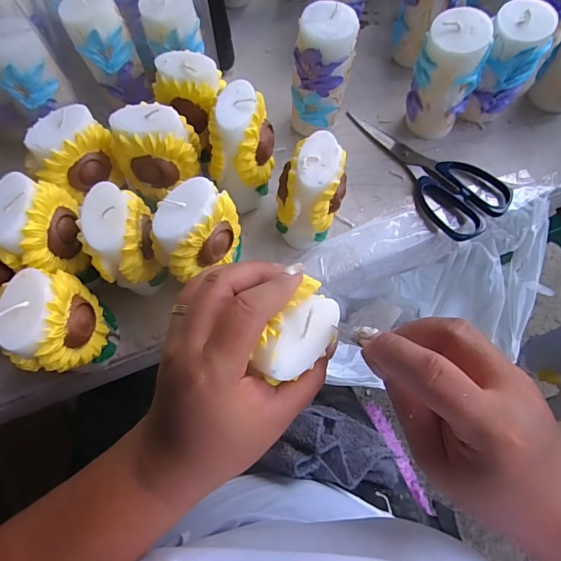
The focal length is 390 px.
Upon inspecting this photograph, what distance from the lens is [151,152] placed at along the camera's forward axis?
29.8cm

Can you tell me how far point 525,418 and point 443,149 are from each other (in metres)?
0.306

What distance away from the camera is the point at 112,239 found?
26.0 cm

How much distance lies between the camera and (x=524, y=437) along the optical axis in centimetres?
16.5

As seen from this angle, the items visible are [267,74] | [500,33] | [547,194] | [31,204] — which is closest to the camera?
[31,204]

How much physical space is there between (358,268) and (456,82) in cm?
17.7

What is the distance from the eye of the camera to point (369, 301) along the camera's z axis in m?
0.575

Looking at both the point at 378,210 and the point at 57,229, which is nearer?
the point at 57,229

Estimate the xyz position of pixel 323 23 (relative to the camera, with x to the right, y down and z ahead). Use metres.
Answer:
(0.035, -0.208, 0.313)

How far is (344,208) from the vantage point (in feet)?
1.236

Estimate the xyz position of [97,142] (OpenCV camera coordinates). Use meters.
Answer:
(-0.146, -0.109, 0.305)

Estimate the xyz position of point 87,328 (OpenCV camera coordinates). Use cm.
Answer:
(-13.8, 3.5, 27.4)

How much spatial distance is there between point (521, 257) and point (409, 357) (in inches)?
12.71

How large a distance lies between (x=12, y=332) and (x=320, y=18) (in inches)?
12.79

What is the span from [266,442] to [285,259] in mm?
186

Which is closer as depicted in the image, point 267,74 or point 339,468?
point 339,468

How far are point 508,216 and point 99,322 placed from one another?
1.271 ft

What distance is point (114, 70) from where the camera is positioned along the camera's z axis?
36.1 cm

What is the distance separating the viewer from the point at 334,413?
1.385 ft

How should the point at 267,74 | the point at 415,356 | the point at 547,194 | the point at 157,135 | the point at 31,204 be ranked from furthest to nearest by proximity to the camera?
the point at 267,74
the point at 547,194
the point at 157,135
the point at 31,204
the point at 415,356

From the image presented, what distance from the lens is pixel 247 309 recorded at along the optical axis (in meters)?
0.180

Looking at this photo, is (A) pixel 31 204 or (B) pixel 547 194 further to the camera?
(B) pixel 547 194

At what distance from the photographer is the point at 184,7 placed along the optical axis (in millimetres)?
335
